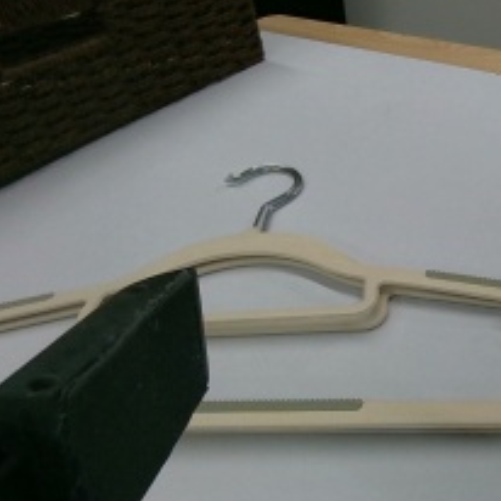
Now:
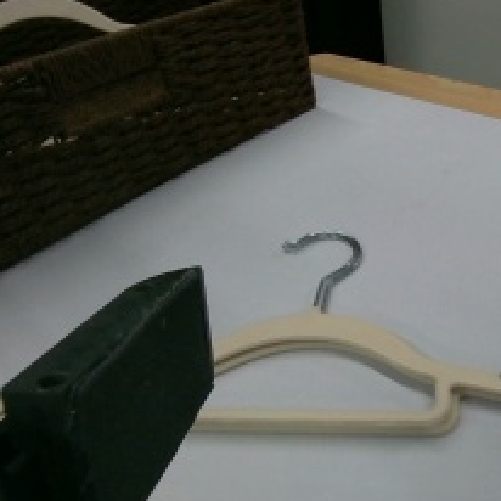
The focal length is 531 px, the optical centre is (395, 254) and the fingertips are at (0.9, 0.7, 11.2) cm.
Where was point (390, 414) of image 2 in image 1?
[319, 310]
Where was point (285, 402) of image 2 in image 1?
[222, 308]
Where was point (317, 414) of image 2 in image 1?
[251, 314]
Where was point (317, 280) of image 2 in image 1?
[258, 206]
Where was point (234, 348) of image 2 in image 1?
[176, 266]
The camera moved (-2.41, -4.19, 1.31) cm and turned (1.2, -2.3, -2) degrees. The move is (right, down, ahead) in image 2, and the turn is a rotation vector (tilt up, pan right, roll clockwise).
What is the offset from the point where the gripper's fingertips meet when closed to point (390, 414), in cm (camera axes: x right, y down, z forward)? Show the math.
Match in image 1: (319, 310)
Lens distortion: small
Corrected for the turn = (319, 310) rotated by (-1.2, 2.3, 2) degrees = (338, 319)
Shift in y = 319 - 414 = -95 px
Pixels from centre = 319 - 254 = 65 px
Depth = (focal length · move down - pixels from centre · move ahead) / shift = (531 · (-4.19) - 65 · 1.31) / (-95) = (-2224.89 - 85.15) / (-95) = -2310.04 / (-95) = 24.3 cm
Right of the camera = (x - centre x) · depth / focal length = (390 - 395) · 24.3 / 531 = -0.2 cm
Down from the camera = (y - centre y) · depth / focal length = (414 - 254) · 24.3 / 531 = 7.3 cm
From the fingertips = (right, down, depth) - fingertips = (-0.2, 7.3, 24.3) - (0.9, 0.7, 11.2) = (-1.1, 6.6, 13.1) cm
Between the fingers? no
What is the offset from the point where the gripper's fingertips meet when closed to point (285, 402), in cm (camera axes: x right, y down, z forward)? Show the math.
Match in image 1: (222, 308)
Lens distortion: small
Corrected for the turn = (222, 308) rotated by (-1.2, 2.3, 2) degrees = (243, 313)
Shift in y = 313 - 402 = -89 px
Pixels from centre = 313 - 254 = 59 px
Depth = (focal length · move down - pixels from centre · move ahead) / shift = (531 · (-4.19) - 59 · 1.31) / (-89) = (-2224.89 - 77.29) / (-89) = -2302.18 / (-89) = 25.9 cm
Right of the camera = (x - centre x) · depth / focal length = (285 - 395) · 25.9 / 531 = -5.4 cm
Down from the camera = (y - centre y) · depth / focal length = (402 - 254) · 25.9 / 531 = 7.2 cm
From the fingertips = (right, down, depth) - fingertips = (-5.4, 7.2, 25.9) - (0.9, 0.7, 11.2) = (-6.3, 6.5, 14.7) cm
Between the fingers? no
